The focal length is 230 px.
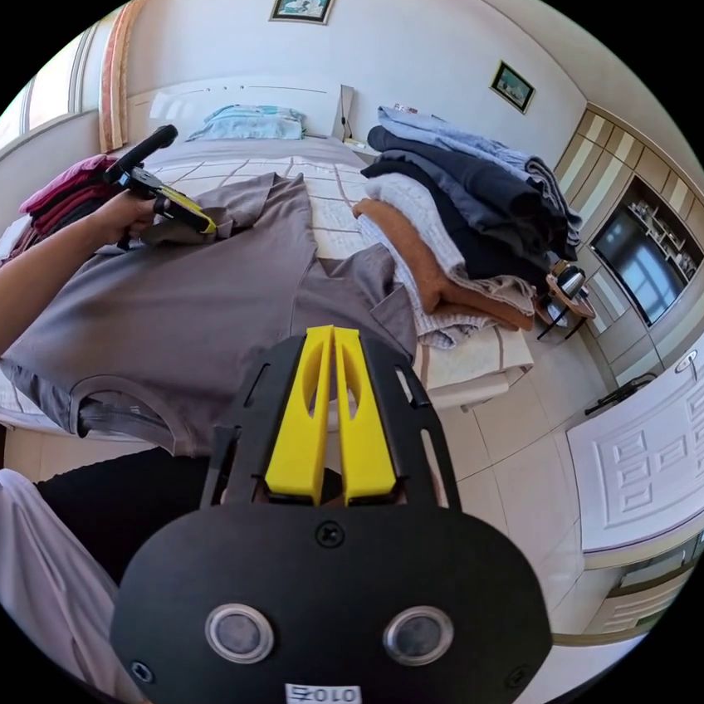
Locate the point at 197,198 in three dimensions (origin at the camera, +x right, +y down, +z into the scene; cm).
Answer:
(-40.1, -41.3, 45.3)

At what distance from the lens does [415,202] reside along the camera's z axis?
11.74 inches

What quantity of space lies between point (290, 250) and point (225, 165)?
0.74 metres

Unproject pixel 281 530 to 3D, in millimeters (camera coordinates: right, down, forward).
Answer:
(-16, 41, 43)

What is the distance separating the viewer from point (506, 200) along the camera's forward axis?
0.17 meters

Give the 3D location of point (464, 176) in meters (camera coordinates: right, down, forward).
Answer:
(0.132, -0.200, 0.206)

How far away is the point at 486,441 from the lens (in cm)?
103.3

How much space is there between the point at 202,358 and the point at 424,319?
1.030 ft

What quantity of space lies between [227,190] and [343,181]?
1.409ft

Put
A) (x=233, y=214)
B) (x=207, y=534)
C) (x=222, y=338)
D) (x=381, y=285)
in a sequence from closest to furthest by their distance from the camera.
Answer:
(x=207, y=534), (x=222, y=338), (x=381, y=285), (x=233, y=214)

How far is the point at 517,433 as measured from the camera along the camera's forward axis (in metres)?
1.12

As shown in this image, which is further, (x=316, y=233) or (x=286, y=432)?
(x=316, y=233)

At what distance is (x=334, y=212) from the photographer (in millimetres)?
547

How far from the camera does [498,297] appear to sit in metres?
0.34

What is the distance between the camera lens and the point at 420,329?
13.24 inches

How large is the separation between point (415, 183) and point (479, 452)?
1140 millimetres

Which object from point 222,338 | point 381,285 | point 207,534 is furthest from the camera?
point 381,285

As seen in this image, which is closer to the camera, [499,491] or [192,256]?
[192,256]

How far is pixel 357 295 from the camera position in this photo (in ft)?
1.14

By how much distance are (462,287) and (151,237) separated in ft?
1.71

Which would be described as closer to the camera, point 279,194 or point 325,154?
point 279,194

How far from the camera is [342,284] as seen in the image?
348 mm

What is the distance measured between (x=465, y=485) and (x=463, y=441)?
208mm
